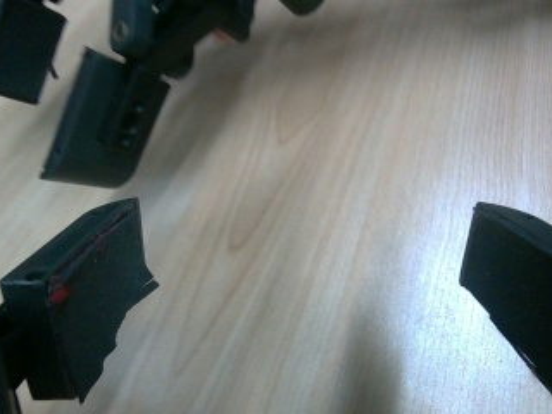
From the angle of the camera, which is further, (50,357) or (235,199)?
(235,199)

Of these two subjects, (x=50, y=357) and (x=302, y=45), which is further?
(x=302, y=45)

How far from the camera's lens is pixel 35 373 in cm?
6.4

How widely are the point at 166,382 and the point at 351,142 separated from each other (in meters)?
0.127

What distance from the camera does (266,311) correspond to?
0.140 metres

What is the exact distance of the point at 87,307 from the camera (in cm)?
7.0

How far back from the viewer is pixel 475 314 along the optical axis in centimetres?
13.6

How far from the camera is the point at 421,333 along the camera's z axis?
0.438 ft

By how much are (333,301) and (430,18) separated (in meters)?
0.181

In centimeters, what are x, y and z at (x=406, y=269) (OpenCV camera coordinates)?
(5.0, 2.4, 14.6)

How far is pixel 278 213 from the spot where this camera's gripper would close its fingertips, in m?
0.048

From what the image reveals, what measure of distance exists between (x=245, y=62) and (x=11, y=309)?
18.1 cm

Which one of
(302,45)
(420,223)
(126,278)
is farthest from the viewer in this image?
(302,45)

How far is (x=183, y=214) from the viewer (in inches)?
6.41

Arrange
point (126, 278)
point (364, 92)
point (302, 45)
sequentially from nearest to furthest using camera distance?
point (126, 278), point (364, 92), point (302, 45)

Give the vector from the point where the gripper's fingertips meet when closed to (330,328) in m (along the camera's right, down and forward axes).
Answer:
(0.012, 0.036, 0.022)

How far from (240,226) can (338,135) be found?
0.066m

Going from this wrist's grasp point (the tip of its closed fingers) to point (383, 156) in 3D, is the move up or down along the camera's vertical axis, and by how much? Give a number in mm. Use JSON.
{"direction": "up", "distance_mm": 31}

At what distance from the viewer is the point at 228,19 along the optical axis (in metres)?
0.092

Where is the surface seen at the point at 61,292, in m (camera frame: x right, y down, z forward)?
(-0.036, 0.014, 0.063)

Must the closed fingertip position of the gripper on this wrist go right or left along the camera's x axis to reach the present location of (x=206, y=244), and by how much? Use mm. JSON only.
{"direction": "left", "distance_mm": 37}

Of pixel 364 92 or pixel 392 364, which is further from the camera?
pixel 364 92

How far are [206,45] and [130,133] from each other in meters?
0.135

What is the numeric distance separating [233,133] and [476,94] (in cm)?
12.4

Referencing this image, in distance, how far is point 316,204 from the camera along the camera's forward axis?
162 millimetres

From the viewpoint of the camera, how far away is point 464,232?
152 millimetres

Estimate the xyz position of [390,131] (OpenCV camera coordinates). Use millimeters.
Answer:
(55, -36, 180)
